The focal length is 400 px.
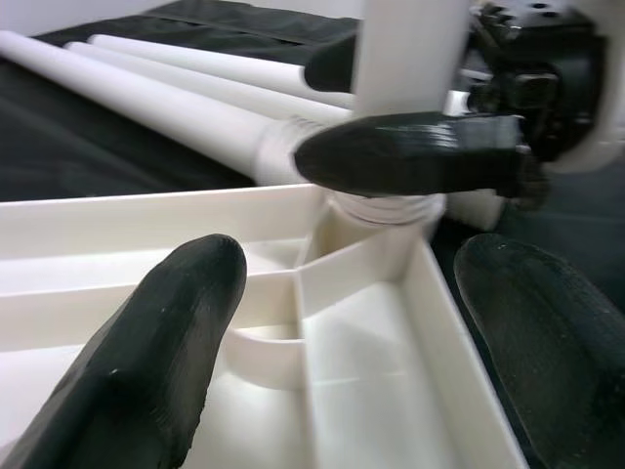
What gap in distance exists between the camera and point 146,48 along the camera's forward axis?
1.195ft

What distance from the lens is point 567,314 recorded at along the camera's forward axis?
0.06 metres

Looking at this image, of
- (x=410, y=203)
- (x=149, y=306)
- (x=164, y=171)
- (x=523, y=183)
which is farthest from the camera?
(x=164, y=171)

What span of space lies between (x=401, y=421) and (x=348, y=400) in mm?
21

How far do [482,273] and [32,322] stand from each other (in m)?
0.17

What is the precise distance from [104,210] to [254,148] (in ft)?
0.28

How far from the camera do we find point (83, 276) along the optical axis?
0.617 feet

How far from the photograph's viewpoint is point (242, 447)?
139 millimetres

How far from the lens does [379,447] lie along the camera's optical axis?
0.14 m

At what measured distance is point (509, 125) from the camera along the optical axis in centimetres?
12.1

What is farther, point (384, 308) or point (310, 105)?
point (310, 105)

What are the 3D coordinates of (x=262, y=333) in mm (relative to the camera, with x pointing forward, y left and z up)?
(175, 25, -44)

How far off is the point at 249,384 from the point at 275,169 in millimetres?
112

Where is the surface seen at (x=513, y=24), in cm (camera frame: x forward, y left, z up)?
(12.2, -6.0, 6.4)

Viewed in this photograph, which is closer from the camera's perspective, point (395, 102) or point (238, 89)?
point (395, 102)

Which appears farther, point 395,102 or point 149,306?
point 395,102

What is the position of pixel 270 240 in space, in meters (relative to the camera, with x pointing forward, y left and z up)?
(0.209, 0.025, -0.004)

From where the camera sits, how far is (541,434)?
67 millimetres

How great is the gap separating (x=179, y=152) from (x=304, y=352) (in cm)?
17.6

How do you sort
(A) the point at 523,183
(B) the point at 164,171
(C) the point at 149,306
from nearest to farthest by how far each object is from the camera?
(C) the point at 149,306 → (A) the point at 523,183 → (B) the point at 164,171

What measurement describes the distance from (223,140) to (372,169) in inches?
5.43

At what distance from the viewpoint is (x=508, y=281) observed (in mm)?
77

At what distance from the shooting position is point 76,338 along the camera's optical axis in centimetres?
16.4
